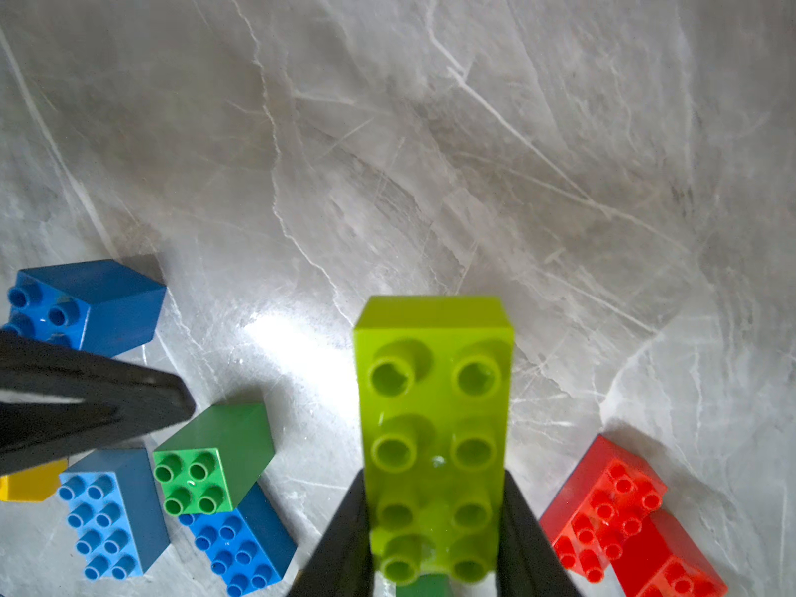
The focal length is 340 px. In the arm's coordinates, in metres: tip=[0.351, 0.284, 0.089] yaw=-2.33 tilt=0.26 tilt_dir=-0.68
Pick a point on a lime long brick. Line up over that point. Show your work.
Lime long brick: pixel (431, 345)
Going straight down, the gripper lands at: (436, 489)
Gap right in the image: about 0.000 m
Gap up in the image: about 0.047 m
Image right, in the arm's axes = (cos(yaw), sin(yaw)) = (cos(-2.33), sin(-2.33)) = (-0.688, -0.725)
Image up, in the arm's axes = (-sin(yaw), cos(yaw)) = (0.725, -0.688)
Move = gap right * image right + gap up * image up = 0.000 * (-0.688, -0.725) + 0.047 * (0.725, -0.688) = (0.034, -0.032) m
Goal = tip + move = (0.351, 0.284) + (0.034, -0.032) = (0.385, 0.252) m
Distance to move = sqrt(0.034^2 + (-0.032)^2) = 0.047 m
Lined up before moving (within 0.02 m)? 0.047 >= 0.02, so no
